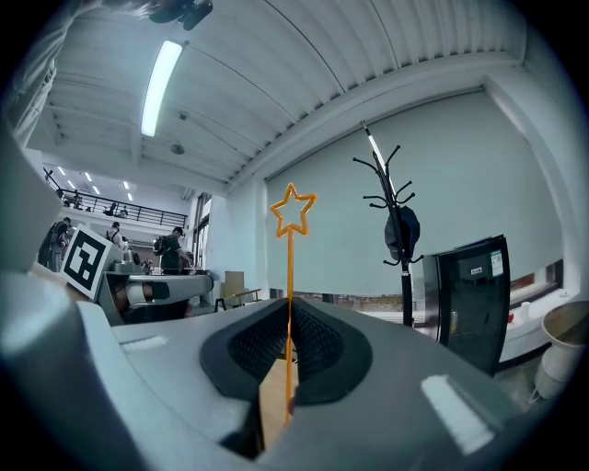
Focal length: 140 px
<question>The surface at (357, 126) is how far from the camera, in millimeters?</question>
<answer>1317</answer>
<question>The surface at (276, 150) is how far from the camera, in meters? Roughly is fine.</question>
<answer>1.81</answer>
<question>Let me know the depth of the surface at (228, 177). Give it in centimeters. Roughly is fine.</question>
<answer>256</answer>
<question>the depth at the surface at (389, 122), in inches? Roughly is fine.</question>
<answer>43</answer>
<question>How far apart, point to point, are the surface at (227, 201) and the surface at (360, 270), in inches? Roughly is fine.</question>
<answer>108</answer>
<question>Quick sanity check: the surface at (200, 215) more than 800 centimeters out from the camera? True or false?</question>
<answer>False.</answer>
